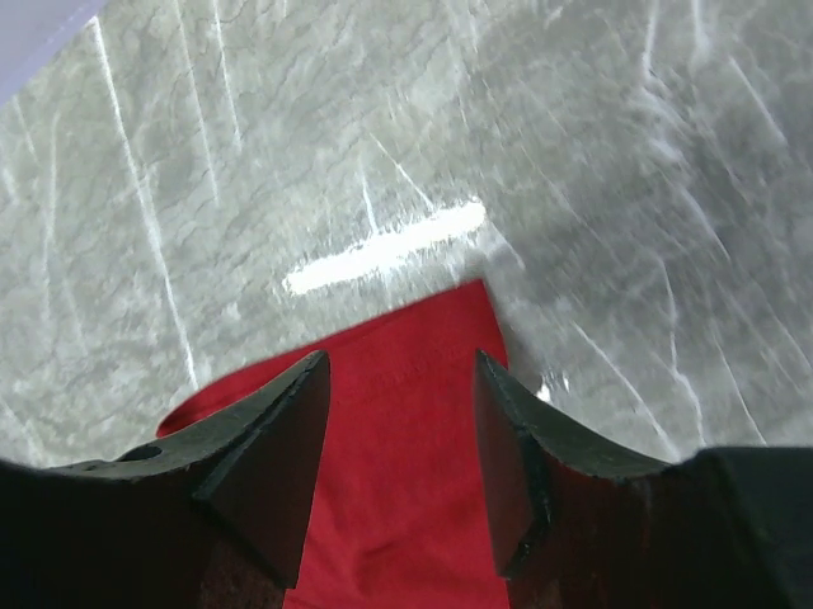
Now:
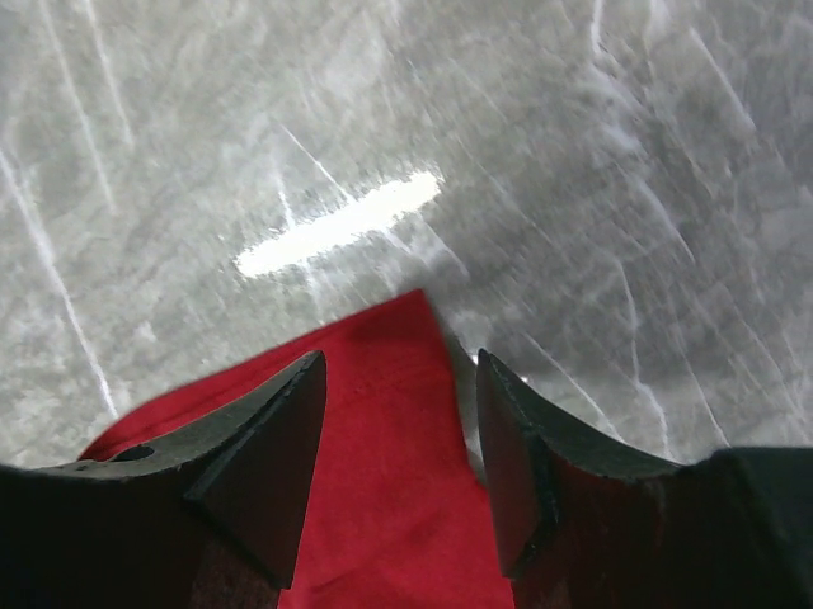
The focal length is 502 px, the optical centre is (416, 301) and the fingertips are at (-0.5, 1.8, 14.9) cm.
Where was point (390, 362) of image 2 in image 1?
[450, 345]
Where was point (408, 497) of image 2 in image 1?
[459, 468]
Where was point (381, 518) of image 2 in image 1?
[433, 487]
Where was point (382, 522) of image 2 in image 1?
[434, 491]
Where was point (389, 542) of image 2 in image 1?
[439, 510]
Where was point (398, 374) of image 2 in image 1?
[456, 356]
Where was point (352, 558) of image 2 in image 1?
[403, 525]
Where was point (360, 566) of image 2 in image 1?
[410, 533]
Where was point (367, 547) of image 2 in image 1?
[418, 514]
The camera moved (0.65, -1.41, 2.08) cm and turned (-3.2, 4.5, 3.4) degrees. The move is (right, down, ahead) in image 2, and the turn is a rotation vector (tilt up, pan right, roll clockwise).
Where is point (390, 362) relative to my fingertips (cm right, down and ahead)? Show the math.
In image 1: (450, 345)
Lens distortion: small
Without the rotation = (450, 345) rotated by (3.2, -4.5, -3.4) degrees = (412, 316)
Shift in y = 316 − 362 = -46 px
Pixels from centre = 316 − 301 = 15 px
Depth = (focal length × move down − pixels from centre × move ahead) / shift = (502 × (-1.41) − 15 × 2.08) / (-46) = (-707.82 − 31.2) / (-46) = -739.02 / (-46) = 16.1 cm
Right of the camera = (x − centre x) × depth / focal length = (390 − 416) × 16.1 / 502 = -0.8 cm
Down from the camera = (y − centre y) × depth / focal length = (362 − 301) × 16.1 / 502 = 2.0 cm
From the fingertips = (right, down, depth) − fingertips = (-0.8, 2.0, 16.1) − (-0.5, 1.8, 14.9) = (-0.3, 0.2, 1.2) cm
Between the fingers? maybe
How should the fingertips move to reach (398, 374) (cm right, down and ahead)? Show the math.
In image 1: (456, 356)
Lens distortion: small
Without the rotation = (456, 356) rotated by (3.2, -4.5, -3.4) degrees = (419, 326)
Shift in y = 326 − 374 = -48 px
Pixels from centre = 326 − 301 = 25 px
Depth = (focal length × move down − pixels from centre × move ahead) / shift = (502 × (-1.41) − 25 × 2.08) / (-48) = (-707.82 − 52) / (-48) = -759.82 / (-48) = 15.8 cm
Right of the camera = (x − centre x) × depth / focal length = (398 − 416) × 15.8 / 502 = -0.6 cm
Down from the camera = (y − centre y) × depth / focal length = (374 − 301) × 15.8 / 502 = 2.3 cm
From the fingertips = (right, down, depth) − fingertips = (-0.6, 2.3, 15.8) − (-0.5, 1.8, 14.9) = (-0.1, 0.5, 0.9) cm
Between the fingers? yes
